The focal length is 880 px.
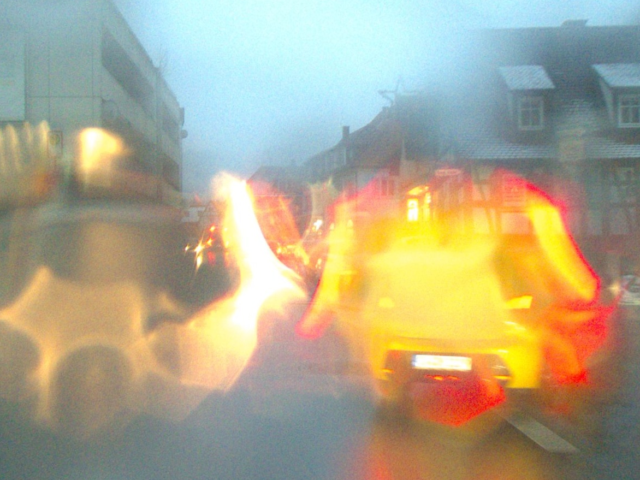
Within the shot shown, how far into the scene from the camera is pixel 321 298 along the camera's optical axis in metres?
26.9

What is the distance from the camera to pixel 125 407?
25.9 feet

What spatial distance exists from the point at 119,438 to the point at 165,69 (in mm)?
49448

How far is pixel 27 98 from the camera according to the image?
3541cm

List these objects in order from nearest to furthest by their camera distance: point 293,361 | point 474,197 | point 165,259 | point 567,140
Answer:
point 293,361
point 567,140
point 474,197
point 165,259

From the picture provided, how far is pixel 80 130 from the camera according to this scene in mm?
35516

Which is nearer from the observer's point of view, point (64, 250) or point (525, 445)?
point (525, 445)

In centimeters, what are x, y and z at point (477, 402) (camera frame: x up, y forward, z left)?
(-131, 750, -133)

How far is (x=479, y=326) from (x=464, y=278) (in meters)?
0.43

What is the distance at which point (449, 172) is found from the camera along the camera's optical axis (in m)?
24.9

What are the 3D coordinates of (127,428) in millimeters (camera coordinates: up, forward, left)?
(-1444, 7064, 1548)

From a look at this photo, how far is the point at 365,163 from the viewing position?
76340 millimetres

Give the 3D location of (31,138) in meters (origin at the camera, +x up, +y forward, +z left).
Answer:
(3.93, 35.41, 11.69)

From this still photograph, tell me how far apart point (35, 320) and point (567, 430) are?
31.6 meters

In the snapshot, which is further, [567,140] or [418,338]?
[567,140]

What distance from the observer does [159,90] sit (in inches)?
2132

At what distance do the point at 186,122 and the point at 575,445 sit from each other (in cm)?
5877

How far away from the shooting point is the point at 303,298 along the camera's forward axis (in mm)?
26947

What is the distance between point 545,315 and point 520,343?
336 millimetres

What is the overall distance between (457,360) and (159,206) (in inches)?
1884

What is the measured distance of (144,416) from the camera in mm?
7505

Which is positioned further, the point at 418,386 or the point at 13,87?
the point at 13,87

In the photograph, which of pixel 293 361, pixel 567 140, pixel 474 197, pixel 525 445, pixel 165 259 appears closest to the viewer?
pixel 525 445
